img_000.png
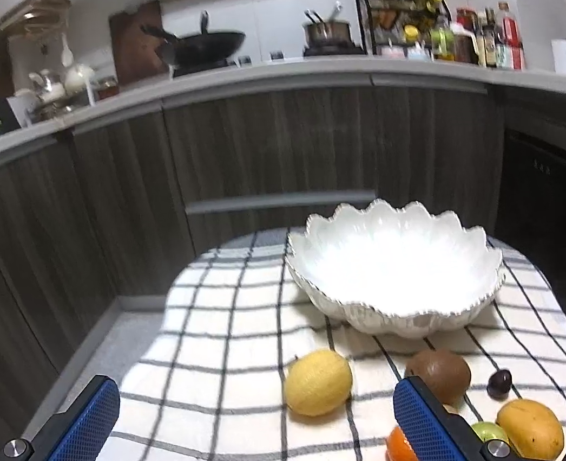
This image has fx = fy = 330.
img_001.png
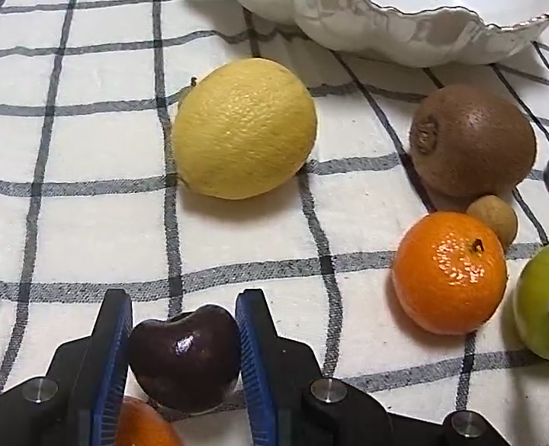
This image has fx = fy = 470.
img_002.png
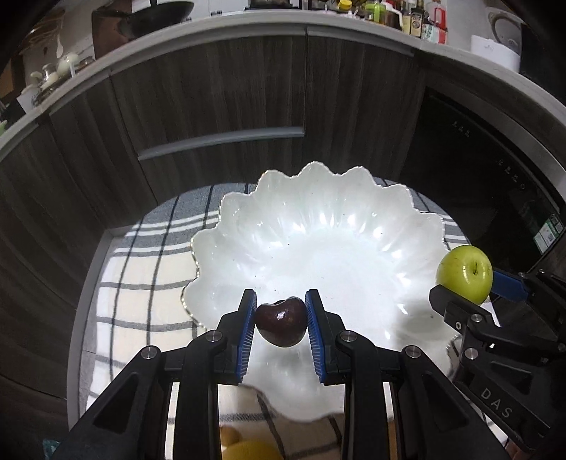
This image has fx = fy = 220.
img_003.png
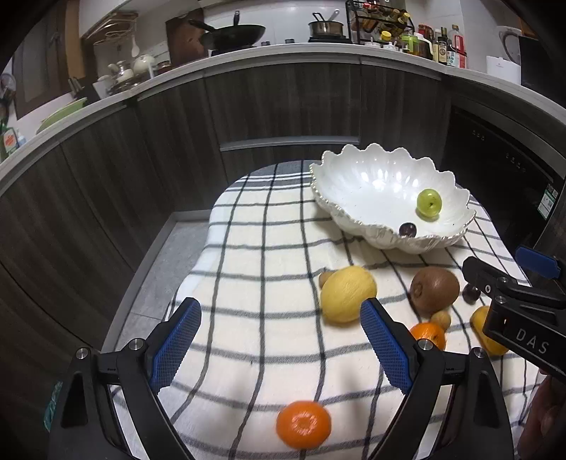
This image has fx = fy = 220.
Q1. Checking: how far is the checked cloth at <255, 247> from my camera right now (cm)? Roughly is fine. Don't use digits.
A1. Thirty-two centimetres

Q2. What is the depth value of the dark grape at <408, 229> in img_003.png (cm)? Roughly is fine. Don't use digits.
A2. Twenty-eight centimetres

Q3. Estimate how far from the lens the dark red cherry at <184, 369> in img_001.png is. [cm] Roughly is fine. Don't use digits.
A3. Ten centimetres

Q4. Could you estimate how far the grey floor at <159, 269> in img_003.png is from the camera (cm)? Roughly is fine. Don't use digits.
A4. Ninety-six centimetres

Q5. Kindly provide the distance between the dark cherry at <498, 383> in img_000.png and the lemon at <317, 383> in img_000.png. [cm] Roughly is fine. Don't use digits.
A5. Eighteen centimetres

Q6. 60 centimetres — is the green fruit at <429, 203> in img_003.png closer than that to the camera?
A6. Yes

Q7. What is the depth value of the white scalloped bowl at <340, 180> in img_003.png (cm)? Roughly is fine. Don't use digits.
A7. Thirty-nine centimetres

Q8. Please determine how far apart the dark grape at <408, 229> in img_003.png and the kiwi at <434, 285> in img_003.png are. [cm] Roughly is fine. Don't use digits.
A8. Eleven centimetres

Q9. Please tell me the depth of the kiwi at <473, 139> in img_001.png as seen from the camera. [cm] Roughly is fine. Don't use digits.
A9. Nineteen centimetres

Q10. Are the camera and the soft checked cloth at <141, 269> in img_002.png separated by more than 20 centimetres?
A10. Yes

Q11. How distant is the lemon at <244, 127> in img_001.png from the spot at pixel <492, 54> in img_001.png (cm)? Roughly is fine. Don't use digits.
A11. Seventeen centimetres

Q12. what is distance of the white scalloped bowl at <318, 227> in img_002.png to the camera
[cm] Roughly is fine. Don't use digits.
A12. Twenty-eight centimetres

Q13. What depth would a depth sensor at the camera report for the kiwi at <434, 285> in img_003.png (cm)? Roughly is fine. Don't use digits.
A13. Nineteen centimetres

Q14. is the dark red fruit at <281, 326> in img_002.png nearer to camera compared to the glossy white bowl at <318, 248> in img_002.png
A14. Yes

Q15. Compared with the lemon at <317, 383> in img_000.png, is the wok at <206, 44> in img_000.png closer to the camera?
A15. No

